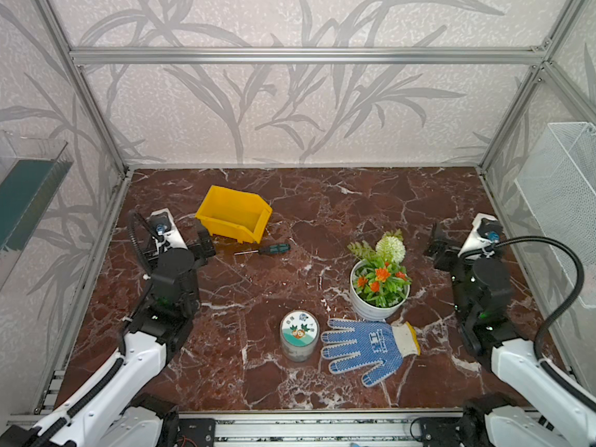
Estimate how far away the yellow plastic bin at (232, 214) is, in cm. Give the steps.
Opposite edges: (226, 238), (238, 190)
Physical span ~ 14.1 cm
Apparent span = sqrt((238 - 226)**2 + (238 - 190)**2) = 49 px
Focal length ~ 380 px
Depth = focal length * physical span / apparent span = 380 * 14.1 / 49 = 109.3 cm
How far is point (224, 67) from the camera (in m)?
1.02
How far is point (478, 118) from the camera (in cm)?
114.7
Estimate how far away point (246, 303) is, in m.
0.94
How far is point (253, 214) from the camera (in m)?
1.06
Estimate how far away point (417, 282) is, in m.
0.98
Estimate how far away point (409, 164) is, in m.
1.27
